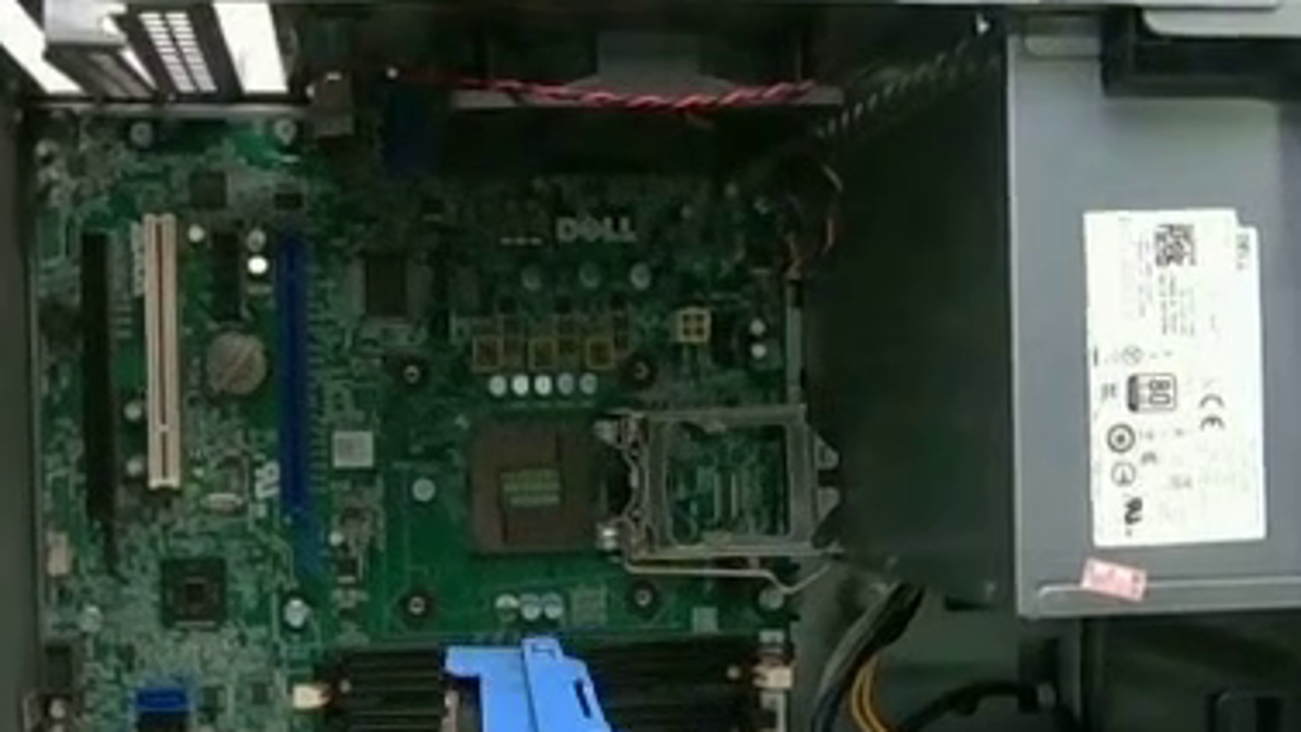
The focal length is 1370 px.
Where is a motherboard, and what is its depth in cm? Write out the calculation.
Location: (377, 416)
Edge pixels: (44, 487), (824, 471)
Apparent size = sqrt((824 - 44)^2 + (487 - 471)^2) = 780 px
Physical size: about 24.7 cm
Distance = focal length * physical size / apparent size = 1370 * 24.7 / 780 = 43.4 cm
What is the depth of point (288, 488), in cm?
43.5
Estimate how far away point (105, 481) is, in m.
0.431
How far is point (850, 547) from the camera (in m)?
0.418
